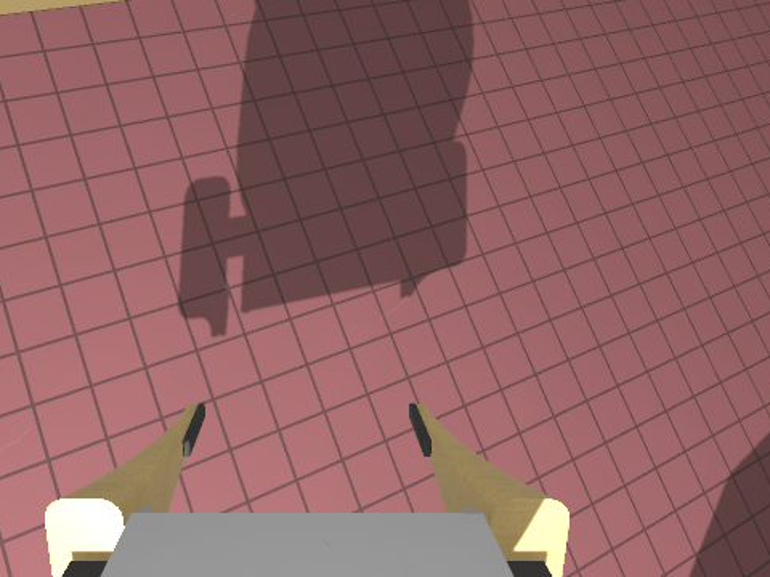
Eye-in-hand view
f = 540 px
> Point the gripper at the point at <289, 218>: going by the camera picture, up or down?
The answer is up.
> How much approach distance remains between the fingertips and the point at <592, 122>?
It's 14.4 centimeters.
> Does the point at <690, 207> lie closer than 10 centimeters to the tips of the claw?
No
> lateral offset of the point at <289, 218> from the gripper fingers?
Probably 0.7 centimeters left.
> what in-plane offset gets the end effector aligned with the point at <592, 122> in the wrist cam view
Move the gripper 15.1 centimeters right and 9.4 centimeters up.
